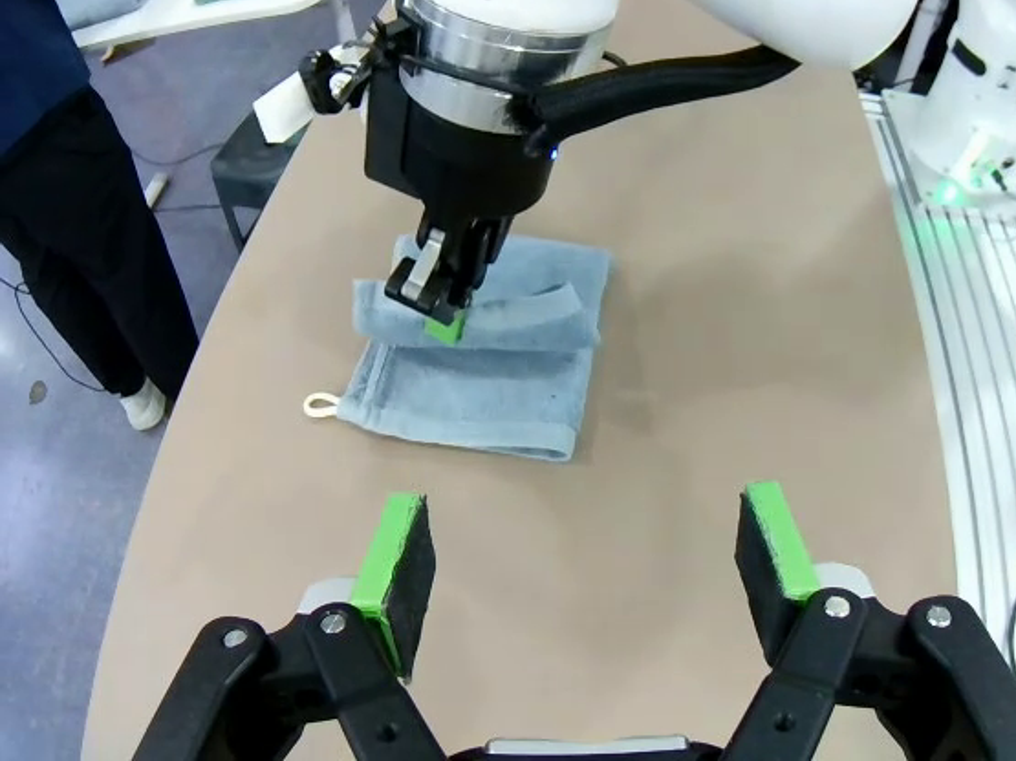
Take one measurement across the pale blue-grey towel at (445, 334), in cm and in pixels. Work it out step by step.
Real size ≈ 17.2 cm
Opposite edges: (354, 321), (591, 356)
Apparent size = √((591 − 354)² + (356 − 321)²) = 240 px
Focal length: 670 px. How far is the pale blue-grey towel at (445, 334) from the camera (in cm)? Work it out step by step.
Depth = focal length × real size ÷ apparent size = 670 × 17.2 ÷ 240 = 48.0 cm
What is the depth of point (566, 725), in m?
0.350
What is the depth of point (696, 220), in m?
0.567
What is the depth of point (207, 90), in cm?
220.0
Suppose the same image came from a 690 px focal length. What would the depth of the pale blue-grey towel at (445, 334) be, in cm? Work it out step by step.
Depth = focal length × real size ÷ apparent size = 690 × 17.2 ÷ 240 = 49.5 cm
